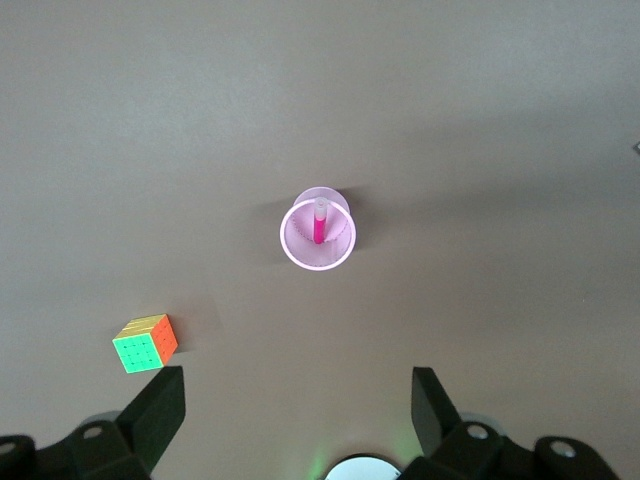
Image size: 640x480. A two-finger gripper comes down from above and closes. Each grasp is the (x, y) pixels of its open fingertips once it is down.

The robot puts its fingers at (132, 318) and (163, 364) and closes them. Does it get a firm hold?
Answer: Yes

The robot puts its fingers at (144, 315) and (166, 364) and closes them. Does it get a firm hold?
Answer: Yes

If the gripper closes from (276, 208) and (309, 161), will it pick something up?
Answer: No

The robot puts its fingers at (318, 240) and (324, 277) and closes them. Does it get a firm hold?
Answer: Yes

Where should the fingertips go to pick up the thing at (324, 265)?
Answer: [[292, 196], [360, 224]]

